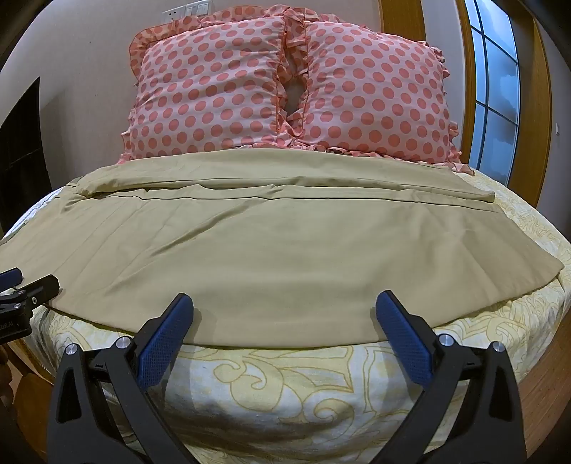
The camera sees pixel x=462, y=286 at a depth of 10.3 centimeters.
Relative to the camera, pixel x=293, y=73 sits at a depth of 47.5 centimeters.
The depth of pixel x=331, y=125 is 42.6 centimeters.
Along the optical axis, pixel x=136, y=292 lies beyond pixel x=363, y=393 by 4.2 centimeters.
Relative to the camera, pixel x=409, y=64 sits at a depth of 34.7 centimeters.
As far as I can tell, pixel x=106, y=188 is 26.6 centimeters from the camera.
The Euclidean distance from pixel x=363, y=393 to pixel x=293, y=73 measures 64.1 centimeters.
